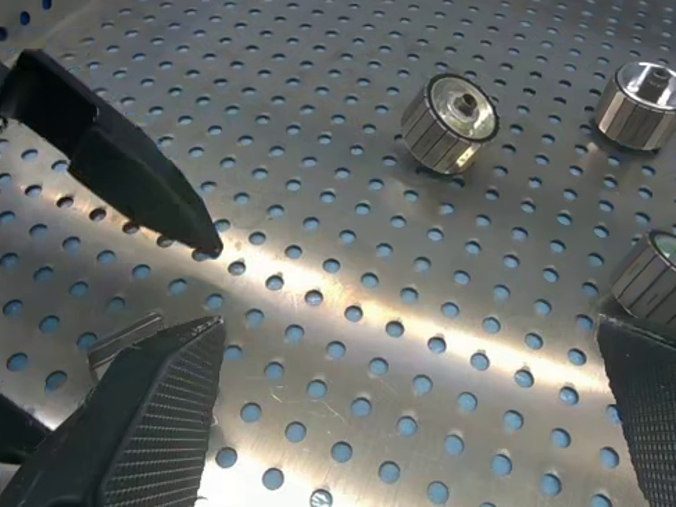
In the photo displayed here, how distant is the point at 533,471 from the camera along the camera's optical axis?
17.0cm

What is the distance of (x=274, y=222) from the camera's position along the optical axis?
22.3 cm

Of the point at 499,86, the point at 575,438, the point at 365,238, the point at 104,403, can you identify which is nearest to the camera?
the point at 104,403

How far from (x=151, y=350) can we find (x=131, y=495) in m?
0.022

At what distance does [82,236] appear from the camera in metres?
0.210

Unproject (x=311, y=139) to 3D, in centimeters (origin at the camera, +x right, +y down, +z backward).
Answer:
(-1.2, -5.2, -25.4)

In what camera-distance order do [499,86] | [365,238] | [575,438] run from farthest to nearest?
[499,86] → [365,238] → [575,438]

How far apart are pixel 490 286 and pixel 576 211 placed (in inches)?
2.42

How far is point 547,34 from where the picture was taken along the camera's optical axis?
322 millimetres

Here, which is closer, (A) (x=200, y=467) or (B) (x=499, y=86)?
(A) (x=200, y=467)

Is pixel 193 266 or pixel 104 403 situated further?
pixel 193 266

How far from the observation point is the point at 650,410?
84 mm

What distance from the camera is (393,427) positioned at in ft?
0.578

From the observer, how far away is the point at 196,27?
300 mm

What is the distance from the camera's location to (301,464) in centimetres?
16.7

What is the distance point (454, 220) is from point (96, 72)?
187mm

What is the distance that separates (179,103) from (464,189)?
0.138 m

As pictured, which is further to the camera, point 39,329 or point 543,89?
point 543,89

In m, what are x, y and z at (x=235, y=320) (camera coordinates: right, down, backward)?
(-0.036, 0.024, -0.195)

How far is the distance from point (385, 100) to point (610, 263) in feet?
0.425

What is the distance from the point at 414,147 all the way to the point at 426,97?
0.021m

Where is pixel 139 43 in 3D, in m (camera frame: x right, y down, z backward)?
(-0.103, -0.109, -0.288)

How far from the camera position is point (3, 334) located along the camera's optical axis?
18.7 centimetres
